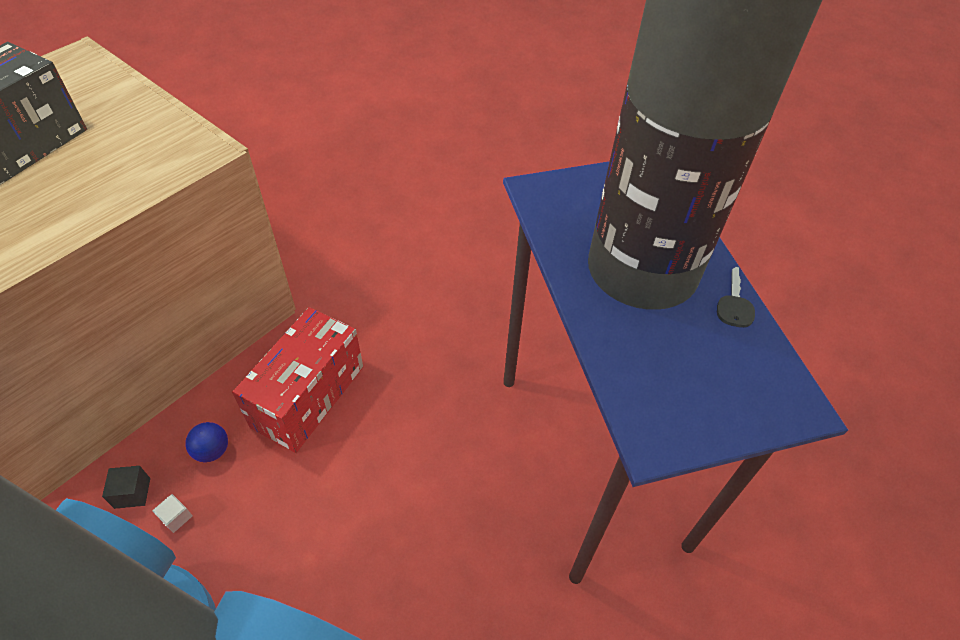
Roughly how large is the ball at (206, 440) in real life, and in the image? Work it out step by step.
Real size: about 4.1 cm
Edges: (206, 422), (206, 461)
Size in the image = 461 - 422 = 39 px
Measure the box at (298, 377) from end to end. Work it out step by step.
Real size: about 15.0 cm
Edges: (256, 431), (342, 323)
Size in the image = sqrt((342 - 256)^2 + (431 - 323)^2) = 138 px
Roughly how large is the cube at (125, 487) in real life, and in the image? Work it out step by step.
Real size: about 4.1 cm
Edges: (124, 467), (127, 507)
Size in the image = sqrt((127 - 124)^2 + (507 - 467)^2) = 40 px
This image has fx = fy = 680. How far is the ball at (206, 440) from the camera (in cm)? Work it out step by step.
Depth = focal length * real size / size in the image = 680 * 4.1 / 39 = 71.5 cm
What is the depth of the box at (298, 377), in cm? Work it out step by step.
Depth = focal length * real size / size in the image = 680 * 15.0 / 138 = 73.9 cm
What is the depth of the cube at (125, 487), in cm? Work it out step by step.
Depth = focal length * real size / size in the image = 680 * 4.1 / 40 = 69.7 cm
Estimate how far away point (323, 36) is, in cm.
127.1
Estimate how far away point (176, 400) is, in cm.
78.5
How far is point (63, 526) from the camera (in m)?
0.313
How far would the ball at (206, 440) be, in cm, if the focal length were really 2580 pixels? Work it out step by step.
Depth = focal length * real size / size in the image = 2580 * 4.1 / 39 = 271.2 cm
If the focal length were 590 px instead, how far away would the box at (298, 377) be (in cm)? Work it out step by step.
Depth = focal length * real size / size in the image = 590 * 15.0 / 138 = 64.1 cm
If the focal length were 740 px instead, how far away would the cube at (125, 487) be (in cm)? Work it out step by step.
Depth = focal length * real size / size in the image = 740 * 4.1 / 40 = 75.8 cm
